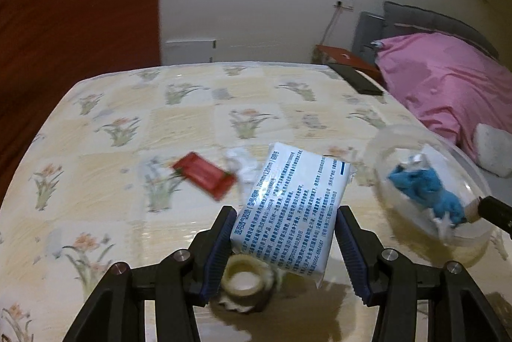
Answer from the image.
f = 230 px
After mirroring the image left-to-right, is the pink cover at column 454, row 88 on the right or left side?
=> left
With left and right reversed by mistake, which of the red packet at column 204, row 174 or the white printed packet at column 285, row 224 would be picked as 'the one on the left'?
=> the white printed packet
After img = np.flipud(img), which side of the red packet at column 204, row 174 is the white printed packet at column 285, row 224 on, right or left?
=> right
